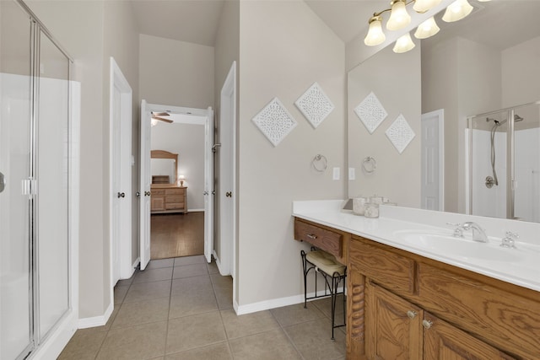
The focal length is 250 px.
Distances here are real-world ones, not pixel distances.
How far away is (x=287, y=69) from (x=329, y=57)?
1.52ft

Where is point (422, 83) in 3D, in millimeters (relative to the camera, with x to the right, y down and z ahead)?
(1000, -631, 1609)

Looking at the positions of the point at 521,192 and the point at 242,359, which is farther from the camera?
the point at 242,359

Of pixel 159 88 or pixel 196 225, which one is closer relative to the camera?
pixel 159 88

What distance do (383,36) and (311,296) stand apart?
2.18 m

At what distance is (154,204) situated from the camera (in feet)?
23.5

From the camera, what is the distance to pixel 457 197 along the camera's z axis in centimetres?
139

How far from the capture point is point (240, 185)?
198cm

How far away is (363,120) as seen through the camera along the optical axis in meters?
2.15

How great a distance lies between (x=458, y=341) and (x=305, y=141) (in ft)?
5.30

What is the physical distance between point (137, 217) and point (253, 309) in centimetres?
197

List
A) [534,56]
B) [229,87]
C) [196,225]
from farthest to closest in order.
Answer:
[196,225], [229,87], [534,56]

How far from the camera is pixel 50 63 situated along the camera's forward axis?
1.62 meters

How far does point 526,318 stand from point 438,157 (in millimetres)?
1004

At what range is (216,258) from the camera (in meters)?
3.18

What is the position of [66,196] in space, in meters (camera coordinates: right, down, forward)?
(-1.47, 0.12, 1.77)

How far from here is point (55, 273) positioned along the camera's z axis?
168 cm

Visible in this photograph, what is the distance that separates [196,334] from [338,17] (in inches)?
110

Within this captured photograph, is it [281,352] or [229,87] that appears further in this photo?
[229,87]

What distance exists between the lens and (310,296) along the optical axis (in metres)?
2.22

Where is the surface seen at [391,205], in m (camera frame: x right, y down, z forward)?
(0.93, 0.19, 1.88)

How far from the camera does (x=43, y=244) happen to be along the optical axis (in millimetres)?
1585

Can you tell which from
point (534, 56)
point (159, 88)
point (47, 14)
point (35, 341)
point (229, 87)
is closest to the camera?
point (534, 56)
